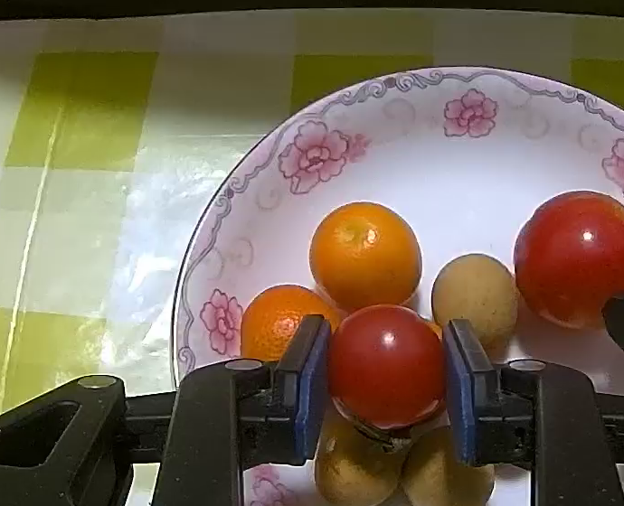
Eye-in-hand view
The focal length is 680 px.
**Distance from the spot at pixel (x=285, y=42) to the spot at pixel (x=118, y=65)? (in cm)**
6.9 cm.

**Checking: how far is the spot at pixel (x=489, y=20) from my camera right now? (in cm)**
24.6 cm.

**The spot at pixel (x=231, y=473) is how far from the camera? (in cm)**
8.0 cm.

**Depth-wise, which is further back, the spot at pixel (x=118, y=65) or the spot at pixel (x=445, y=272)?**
The spot at pixel (x=118, y=65).

